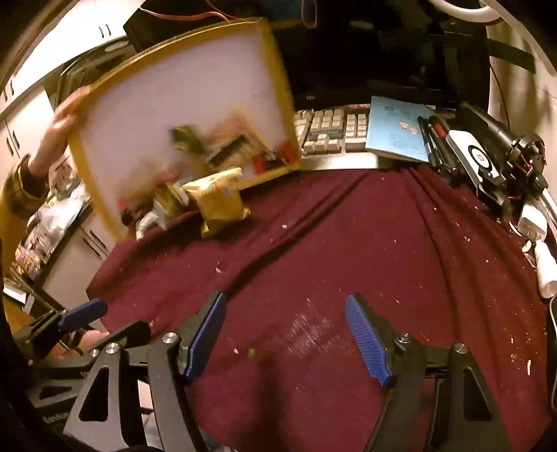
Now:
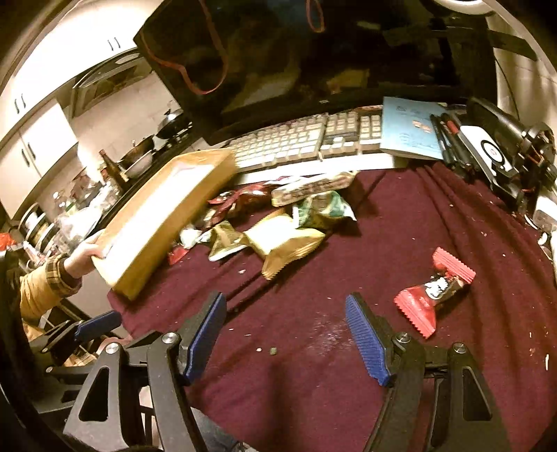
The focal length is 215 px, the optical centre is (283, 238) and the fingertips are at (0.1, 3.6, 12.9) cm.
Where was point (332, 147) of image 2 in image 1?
[316, 144]
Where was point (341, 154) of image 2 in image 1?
[325, 151]
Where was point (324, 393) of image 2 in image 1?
[310, 393]
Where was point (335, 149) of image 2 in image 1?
[318, 146]
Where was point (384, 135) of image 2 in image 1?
[370, 134]
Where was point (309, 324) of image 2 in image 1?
[289, 324]
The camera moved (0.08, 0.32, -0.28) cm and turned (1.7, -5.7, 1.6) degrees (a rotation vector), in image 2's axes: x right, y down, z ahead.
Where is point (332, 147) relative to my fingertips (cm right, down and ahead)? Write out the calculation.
Same point in image 1: (316, 144)
Lens distortion: small
Without the rotation = (316, 144) rotated by (-1.7, 5.7, -1.6) degrees = (335, 149)
Disparity in x = 335 − 332 = 3 px, too small to triangulate
Estimated depth ≈ 30.0 cm
Right of the camera ≈ 7.5 cm
Down from the camera ≈ -13.9 cm
Offset = (right, down, depth) − fingertips = (7.5, -13.9, 30.0) − (0.1, 3.6, 12.9) = (7.4, -17.5, 17.1) cm
Between the fingers? no
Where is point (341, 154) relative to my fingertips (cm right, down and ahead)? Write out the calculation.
Same point in image 1: (325, 151)
Lens distortion: small
Without the rotation = (325, 151) rotated by (-1.7, 5.7, -1.6) degrees = (345, 155)
Disparity in x = 345 − 341 = 4 px, too small to triangulate
Estimated depth ≈ 30.5 cm
Right of the camera ≈ 8.9 cm
Down from the camera ≈ -13.1 cm
Offset = (right, down, depth) − fingertips = (8.9, -13.1, 30.5) − (0.1, 3.6, 12.9) = (8.8, -16.7, 17.6) cm
Between the fingers? no
